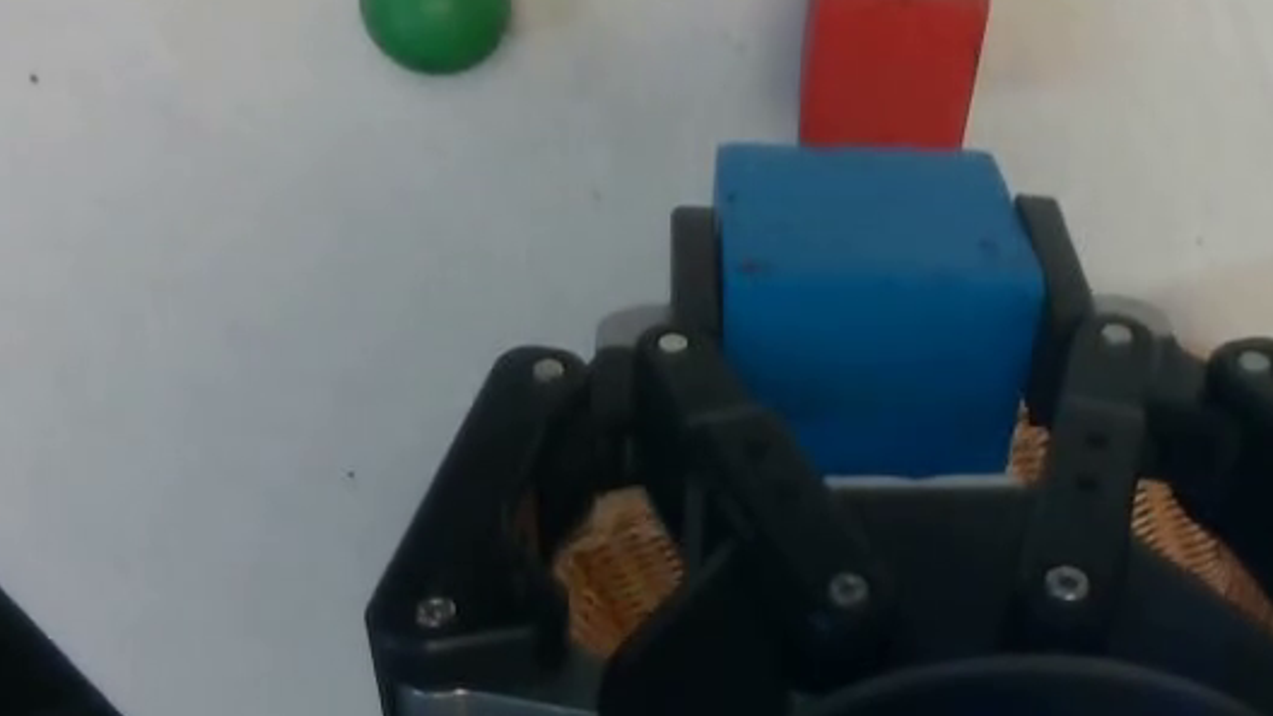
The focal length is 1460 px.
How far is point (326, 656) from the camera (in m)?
0.663
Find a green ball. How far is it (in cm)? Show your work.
Pixel: (435, 1)
Opposite edges: (360, 1), (509, 1)
Size in the image = 509 - 360 = 149 px
Actual size ≈ 4.3 cm
Depth = focal length · actual size / size in the image = 1460 · 4.3 / 149 = 42.1 cm
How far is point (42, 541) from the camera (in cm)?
62.9
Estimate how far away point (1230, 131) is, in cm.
47.2
